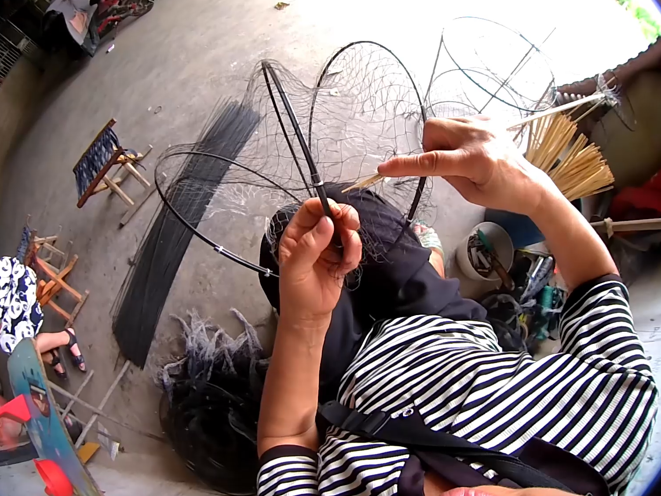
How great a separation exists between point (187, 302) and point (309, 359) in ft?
2.371

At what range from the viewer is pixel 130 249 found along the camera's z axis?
2.984ft

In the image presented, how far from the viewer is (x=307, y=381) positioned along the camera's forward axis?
29.3 centimetres

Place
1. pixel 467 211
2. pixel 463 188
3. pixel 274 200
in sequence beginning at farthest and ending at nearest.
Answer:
pixel 467 211 > pixel 274 200 > pixel 463 188

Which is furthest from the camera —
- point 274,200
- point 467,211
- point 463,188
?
point 467,211

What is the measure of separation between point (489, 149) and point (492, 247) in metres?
0.670

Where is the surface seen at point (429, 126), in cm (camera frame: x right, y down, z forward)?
(8.4, -10.0, 20.0)

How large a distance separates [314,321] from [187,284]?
748mm

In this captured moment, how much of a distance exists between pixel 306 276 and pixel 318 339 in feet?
0.306

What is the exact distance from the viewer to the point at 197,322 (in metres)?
0.792

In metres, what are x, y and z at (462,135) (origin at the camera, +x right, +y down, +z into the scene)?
(0.107, -0.089, 0.186)

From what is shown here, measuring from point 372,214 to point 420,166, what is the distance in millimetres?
211

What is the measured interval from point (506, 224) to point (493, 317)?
0.981 ft

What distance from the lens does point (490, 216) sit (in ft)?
2.501

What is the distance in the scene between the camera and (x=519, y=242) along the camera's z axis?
29.38 inches

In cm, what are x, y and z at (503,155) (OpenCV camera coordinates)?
(14.1, -7.3, 17.7)

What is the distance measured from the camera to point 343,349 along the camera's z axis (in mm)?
440

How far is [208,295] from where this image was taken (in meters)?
0.839

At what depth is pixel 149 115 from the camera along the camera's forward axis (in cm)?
106.0

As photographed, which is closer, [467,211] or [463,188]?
[463,188]

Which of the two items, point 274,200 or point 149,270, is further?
point 149,270

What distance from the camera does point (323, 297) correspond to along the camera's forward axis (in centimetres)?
27.3
